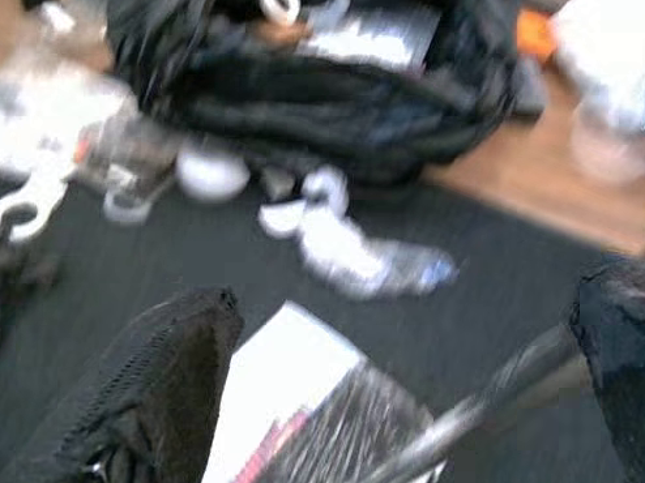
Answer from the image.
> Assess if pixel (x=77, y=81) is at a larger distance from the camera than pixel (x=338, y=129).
yes
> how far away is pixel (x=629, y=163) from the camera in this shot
822 mm
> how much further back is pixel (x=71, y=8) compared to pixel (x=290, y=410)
293 mm
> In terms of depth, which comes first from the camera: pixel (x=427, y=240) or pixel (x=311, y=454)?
pixel (x=311, y=454)
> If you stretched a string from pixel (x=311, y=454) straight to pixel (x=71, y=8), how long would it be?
776 mm
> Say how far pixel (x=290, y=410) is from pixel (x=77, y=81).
547 mm
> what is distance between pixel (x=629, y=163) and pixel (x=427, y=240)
392 mm
